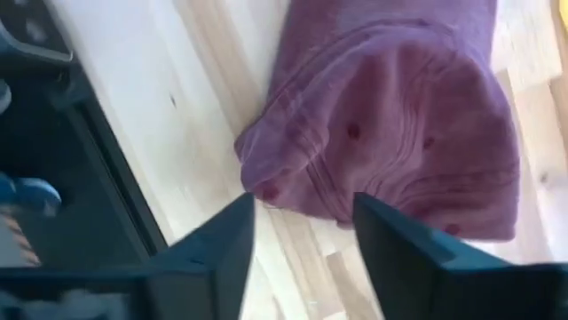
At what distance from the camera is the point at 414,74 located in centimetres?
13.7

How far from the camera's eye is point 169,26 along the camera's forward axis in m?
0.18

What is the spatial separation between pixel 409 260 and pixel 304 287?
0.17 metres

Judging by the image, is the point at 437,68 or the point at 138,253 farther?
the point at 138,253

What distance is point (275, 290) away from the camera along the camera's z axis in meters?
0.22

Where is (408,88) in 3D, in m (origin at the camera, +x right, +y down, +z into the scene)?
(0.062, -0.035, 0.140)

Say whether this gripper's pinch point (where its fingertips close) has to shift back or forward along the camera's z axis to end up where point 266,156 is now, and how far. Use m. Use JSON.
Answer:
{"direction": "forward", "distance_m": 0.037}

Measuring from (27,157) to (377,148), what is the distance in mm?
211

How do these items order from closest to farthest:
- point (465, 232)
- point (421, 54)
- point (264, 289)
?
point (421, 54) → point (465, 232) → point (264, 289)

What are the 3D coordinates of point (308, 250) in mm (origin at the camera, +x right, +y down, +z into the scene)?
(20, 66, 215)

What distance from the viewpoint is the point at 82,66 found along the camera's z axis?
0.18 metres

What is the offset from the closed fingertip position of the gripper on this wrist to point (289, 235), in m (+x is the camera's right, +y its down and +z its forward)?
(-0.005, 0.036, 0.102)

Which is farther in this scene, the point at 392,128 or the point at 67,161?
the point at 67,161

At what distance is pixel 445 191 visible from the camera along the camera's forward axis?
0.548 ft

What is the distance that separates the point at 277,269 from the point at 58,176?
0.16 metres

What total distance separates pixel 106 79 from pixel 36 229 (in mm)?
111

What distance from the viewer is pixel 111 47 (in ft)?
0.58

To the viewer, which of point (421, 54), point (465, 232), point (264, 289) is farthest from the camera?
point (264, 289)

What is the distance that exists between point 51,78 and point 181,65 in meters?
0.08

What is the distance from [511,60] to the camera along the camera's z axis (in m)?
0.21

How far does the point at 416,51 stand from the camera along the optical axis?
0.428ft

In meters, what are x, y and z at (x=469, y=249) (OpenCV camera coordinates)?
(0.043, 0.020, 0.066)

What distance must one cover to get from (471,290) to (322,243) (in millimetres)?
167

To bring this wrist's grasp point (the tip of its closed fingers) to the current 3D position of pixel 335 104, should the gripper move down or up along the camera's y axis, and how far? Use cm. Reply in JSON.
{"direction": "up", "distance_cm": 4.6}

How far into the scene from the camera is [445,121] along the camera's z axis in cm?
14.9

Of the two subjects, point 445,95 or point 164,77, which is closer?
point 445,95

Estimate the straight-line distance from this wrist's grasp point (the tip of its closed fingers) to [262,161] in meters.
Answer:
0.04
